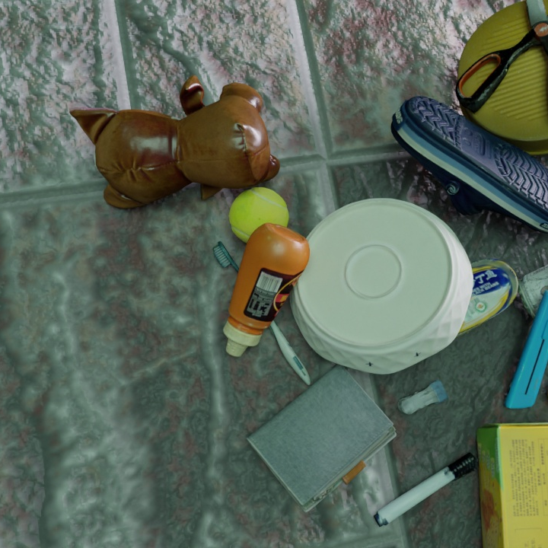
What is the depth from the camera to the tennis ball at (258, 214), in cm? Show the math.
Edge pixels: (229, 223), (285, 201)
Physical span parallel to the image plane ≈ 6.6 cm
Span in the image = sqrt((285 - 229)^2 + (223 - 201)^2) = 60 px
Focal length ≈ 700 px
Depth = focal length * physical span / span in the image = 700 * 6.6 / 60 = 77.0 cm
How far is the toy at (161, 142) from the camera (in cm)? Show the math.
Edge pixels: (95, 166), (263, 119)
Physical span parallel to the image plane ≈ 18.8 cm
Span in the image = sqrt((263 - 95)^2 + (166 - 119)^2) = 174 px
Depth = focal length * physical span / span in the image = 700 * 18.8 / 174 = 75.6 cm
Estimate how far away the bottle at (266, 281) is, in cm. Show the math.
Edge pixels: (295, 231), (227, 353)
Physical span parallel to the image plane ≈ 14.9 cm
Span in the image = sqrt((295 - 227)^2 + (353 - 231)^2) = 140 px
Depth = focal length * physical span / span in the image = 700 * 14.9 / 140 = 74.5 cm
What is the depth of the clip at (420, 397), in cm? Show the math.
Edge pixels: (401, 411), (444, 388)
Physical span parallel to the image plane ≈ 5.5 cm
Span in the image = sqrt((444 - 401)^2 + (411 - 388)^2) = 49 px
Depth = focal length * physical span / span in the image = 700 * 5.5 / 49 = 78.6 cm
